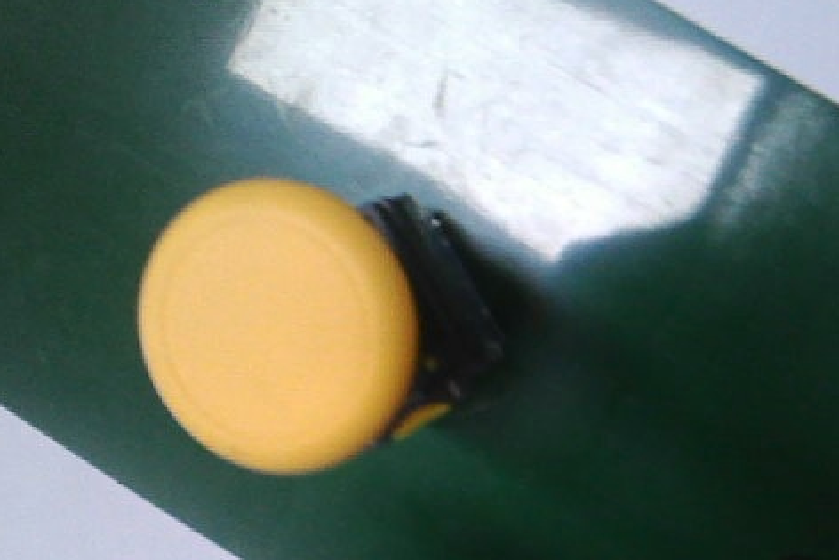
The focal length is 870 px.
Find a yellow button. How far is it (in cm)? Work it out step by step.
Location: (278, 317)
Edge pixels: (278, 180), (278, 472)
Apparent size = 472 − 180 = 292 px
Physical size ≈ 3.8 cm
Depth = focal length × physical size ÷ apparent size = 870 × 3.8 ÷ 292 = 11.3 cm
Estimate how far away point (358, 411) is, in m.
0.11
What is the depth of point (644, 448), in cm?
18.4
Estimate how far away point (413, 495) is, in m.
0.19
